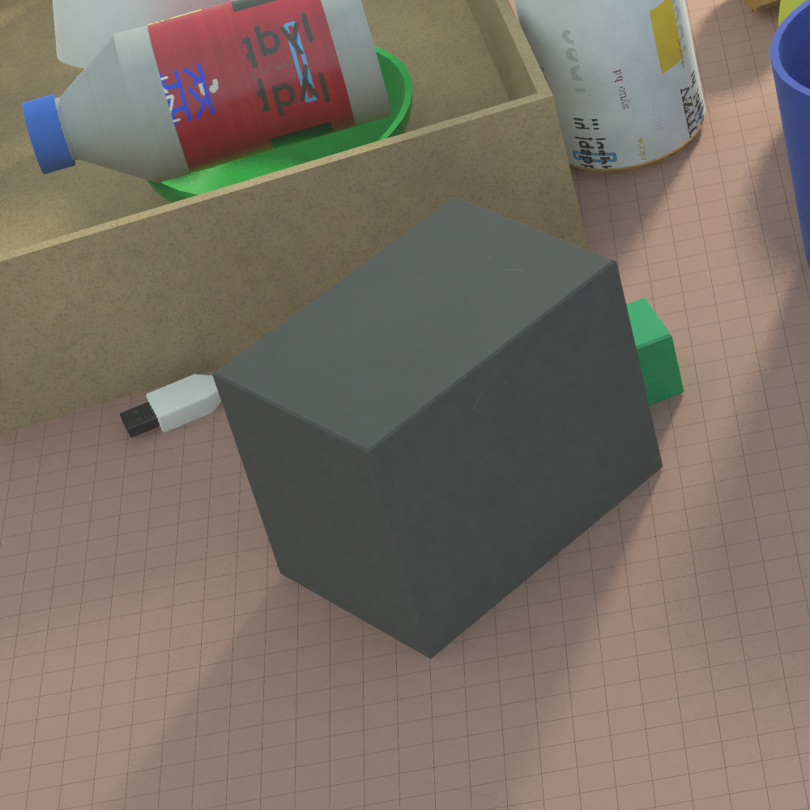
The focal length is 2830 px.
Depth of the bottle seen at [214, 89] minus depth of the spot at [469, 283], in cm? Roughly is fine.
That's about 16 cm.

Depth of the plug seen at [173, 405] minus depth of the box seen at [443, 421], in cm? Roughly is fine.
That's about 17 cm.

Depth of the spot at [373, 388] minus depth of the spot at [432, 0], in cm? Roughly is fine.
That's about -37 cm.

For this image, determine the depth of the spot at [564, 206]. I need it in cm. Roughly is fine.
I'd say 109 cm.

